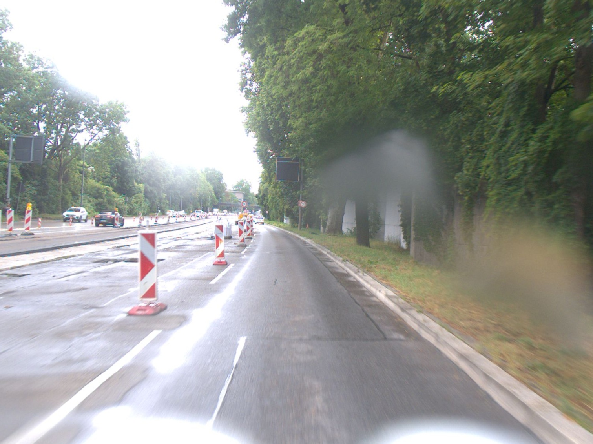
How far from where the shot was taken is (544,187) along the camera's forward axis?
1397 cm

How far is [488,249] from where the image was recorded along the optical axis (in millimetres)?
16503

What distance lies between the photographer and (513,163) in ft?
49.2

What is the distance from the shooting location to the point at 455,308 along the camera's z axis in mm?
9381

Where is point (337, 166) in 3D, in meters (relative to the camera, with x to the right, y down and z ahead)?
(1.99, -2.57, 30.55)

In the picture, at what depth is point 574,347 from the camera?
6.82 m

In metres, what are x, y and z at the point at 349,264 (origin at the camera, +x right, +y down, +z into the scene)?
(1.59, 1.22, 18.98)

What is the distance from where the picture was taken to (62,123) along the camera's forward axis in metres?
70.2

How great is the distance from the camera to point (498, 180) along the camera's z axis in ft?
52.8

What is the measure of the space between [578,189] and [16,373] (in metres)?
11.6

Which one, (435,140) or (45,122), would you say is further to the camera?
(45,122)

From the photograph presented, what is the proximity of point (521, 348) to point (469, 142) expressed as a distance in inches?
445

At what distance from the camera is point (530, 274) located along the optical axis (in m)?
15.2

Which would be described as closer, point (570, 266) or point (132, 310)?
point (132, 310)

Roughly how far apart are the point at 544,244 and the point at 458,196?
536 centimetres

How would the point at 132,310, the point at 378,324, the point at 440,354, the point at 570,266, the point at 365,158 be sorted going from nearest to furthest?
1. the point at 440,354
2. the point at 378,324
3. the point at 132,310
4. the point at 570,266
5. the point at 365,158

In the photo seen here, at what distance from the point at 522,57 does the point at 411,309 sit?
5.78 metres

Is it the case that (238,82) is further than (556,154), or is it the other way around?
(238,82)

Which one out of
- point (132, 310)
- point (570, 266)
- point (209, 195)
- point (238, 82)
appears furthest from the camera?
point (238, 82)

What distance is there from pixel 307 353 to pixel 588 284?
8656mm

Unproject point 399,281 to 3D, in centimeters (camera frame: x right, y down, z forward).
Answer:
(215, 119, 1320)

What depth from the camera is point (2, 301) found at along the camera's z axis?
35.9 feet

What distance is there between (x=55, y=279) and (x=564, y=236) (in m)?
11.5
